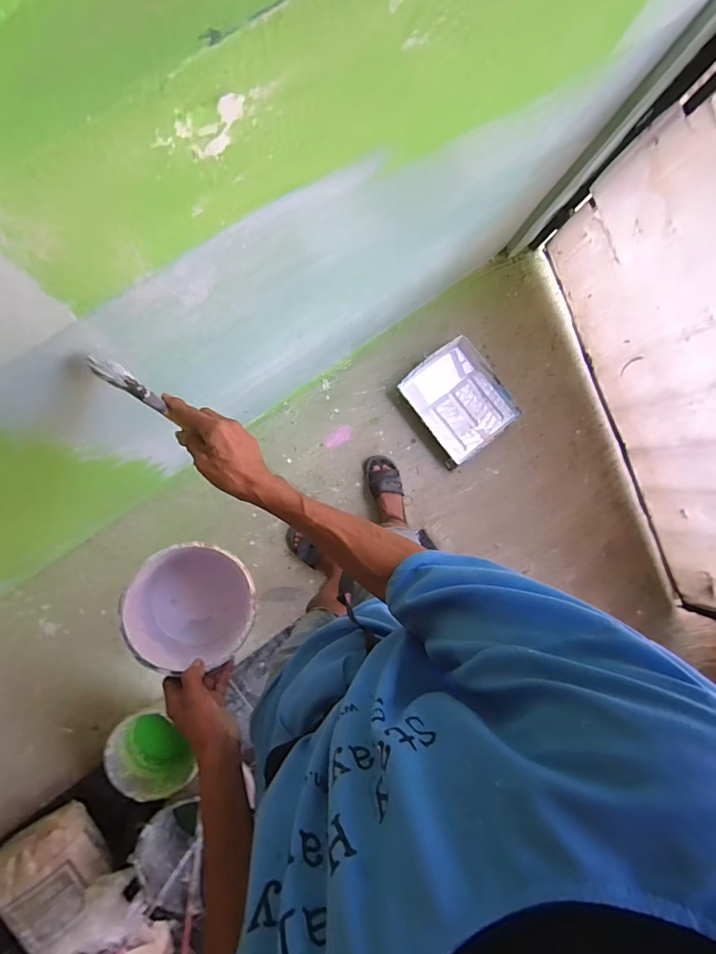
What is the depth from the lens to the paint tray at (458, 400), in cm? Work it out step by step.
Edge pixels: (425, 358), (490, 443)
Real span parallel to the image plane ≈ 36.9 cm
Span in pixels = √((490 - 425)² + (443 - 358)²) = 107 px
Focal length ≈ 420 px
Distance = focal length · real span / span in pixels = 420 · 36.9 / 107 = 144.8 cm
